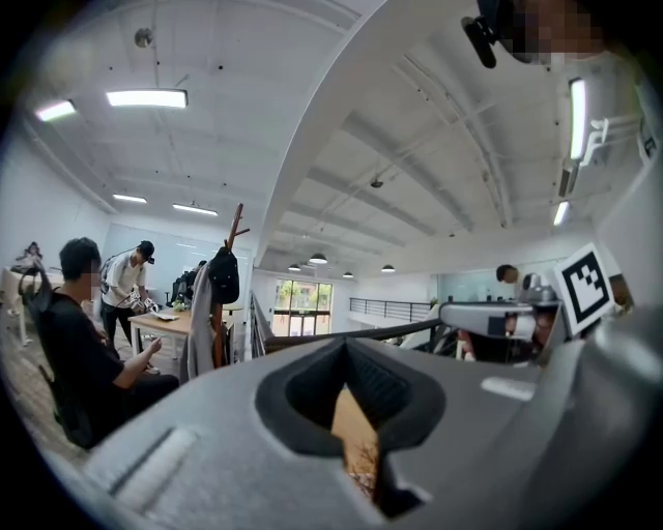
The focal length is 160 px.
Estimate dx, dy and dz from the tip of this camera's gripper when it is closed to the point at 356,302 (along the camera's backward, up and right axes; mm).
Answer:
(-6536, -1713, 887)

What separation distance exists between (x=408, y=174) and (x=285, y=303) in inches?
234.07

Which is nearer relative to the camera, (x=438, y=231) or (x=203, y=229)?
(x=203, y=229)

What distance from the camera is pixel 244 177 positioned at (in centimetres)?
311.0

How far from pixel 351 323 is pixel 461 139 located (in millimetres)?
6677

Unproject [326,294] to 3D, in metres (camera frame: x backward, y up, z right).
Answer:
(-6.566, -1.375, -0.406)

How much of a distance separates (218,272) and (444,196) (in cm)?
445.8

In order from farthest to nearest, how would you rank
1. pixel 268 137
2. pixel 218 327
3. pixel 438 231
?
pixel 438 231 → pixel 268 137 → pixel 218 327

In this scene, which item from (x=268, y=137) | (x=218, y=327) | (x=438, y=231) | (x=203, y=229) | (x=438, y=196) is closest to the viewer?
(x=218, y=327)

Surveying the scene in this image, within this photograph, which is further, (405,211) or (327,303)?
(327,303)

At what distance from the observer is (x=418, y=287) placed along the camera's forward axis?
19.405 ft

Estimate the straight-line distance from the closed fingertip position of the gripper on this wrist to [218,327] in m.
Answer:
0.925

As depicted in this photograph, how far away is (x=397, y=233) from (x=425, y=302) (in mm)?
3002

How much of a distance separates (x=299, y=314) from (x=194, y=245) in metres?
4.522

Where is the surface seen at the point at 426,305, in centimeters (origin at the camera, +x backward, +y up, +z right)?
(-565.3, -175.2, 360.8)

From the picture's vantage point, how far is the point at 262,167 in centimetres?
284.2

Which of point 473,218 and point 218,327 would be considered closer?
point 218,327

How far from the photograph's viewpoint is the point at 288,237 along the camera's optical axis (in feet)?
19.349

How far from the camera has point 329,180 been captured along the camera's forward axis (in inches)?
127.34

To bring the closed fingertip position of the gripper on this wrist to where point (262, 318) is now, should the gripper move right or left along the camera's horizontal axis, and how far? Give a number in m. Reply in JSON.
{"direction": "left", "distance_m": 0.611}

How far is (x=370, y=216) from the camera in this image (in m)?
4.711

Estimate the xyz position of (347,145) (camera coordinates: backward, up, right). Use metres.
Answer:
(-2.360, 2.056, 0.195)

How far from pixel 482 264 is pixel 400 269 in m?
3.113

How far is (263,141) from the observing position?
2212 mm

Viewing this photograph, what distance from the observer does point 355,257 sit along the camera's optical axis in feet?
23.252

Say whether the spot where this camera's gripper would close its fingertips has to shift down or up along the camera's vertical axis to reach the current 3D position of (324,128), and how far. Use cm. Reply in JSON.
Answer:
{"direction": "up", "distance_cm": 83.6}

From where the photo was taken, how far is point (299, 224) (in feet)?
16.730
